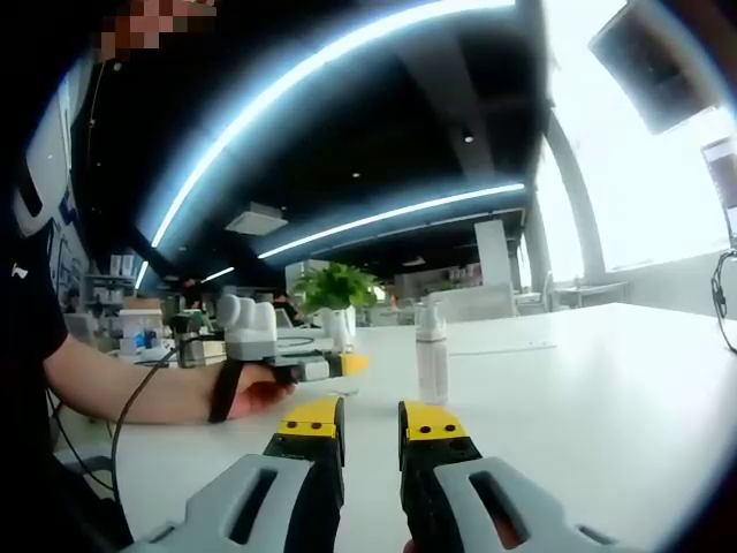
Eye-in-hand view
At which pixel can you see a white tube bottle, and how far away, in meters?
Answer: (432, 351), 0.25m
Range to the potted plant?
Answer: The estimated depth of the potted plant from the camera is 0.93m.
